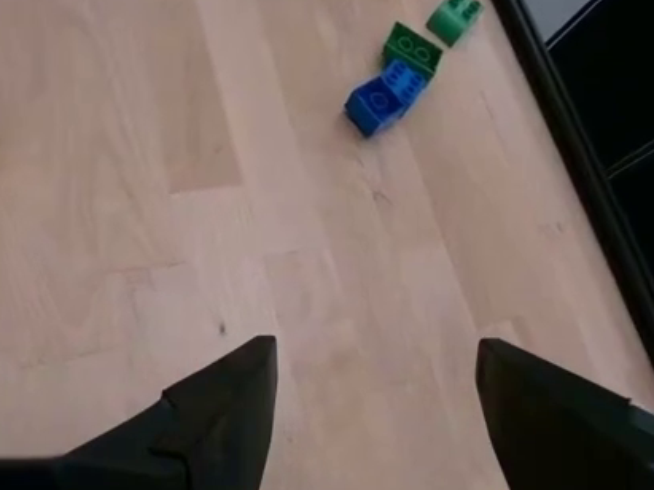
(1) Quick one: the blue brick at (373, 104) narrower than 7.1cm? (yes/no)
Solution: yes
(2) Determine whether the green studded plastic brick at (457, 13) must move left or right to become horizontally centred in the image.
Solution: left
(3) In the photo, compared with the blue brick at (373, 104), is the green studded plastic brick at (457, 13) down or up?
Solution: up
